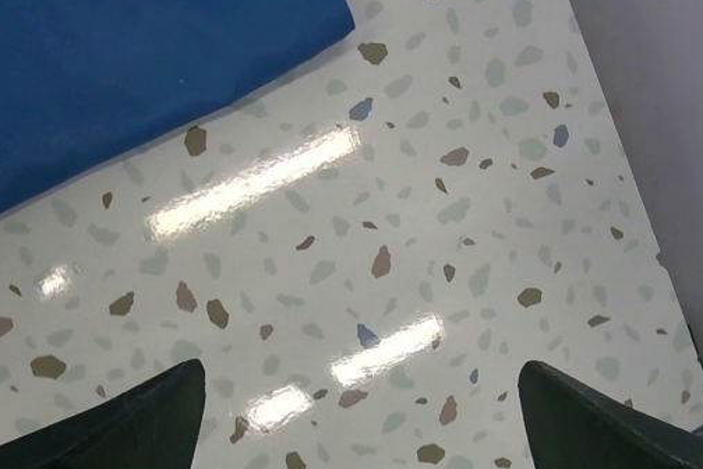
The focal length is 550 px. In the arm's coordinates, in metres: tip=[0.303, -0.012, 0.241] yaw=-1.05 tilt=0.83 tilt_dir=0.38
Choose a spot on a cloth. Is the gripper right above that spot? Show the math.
Cloth: at (46, 69)
Spot straight below the gripper: (313, 315)
Gap right in the image: about -0.158 m
Gap up in the image: about 0.148 m
Image right, in the arm's axes = (cos(yaw), sin(yaw)) = (cos(-1.05), sin(-1.05)) = (0.498, -0.867)
Image up, in the arm's axes = (-sin(yaw), cos(yaw)) = (0.867, 0.498)
Move = gap right * image right + gap up * image up = -0.158 * (0.498, -0.867) + 0.148 * (0.867, 0.498) = (0.050, 0.211) m
Target = tip + move = (0.303, -0.012) + (0.050, 0.211) = (0.353, 0.199) m
Distance to move = sqrt(0.050^2 + 0.211^2) = 0.217 m
Lined up (within 0.02 m)? 0.217 >= 0.02, so no
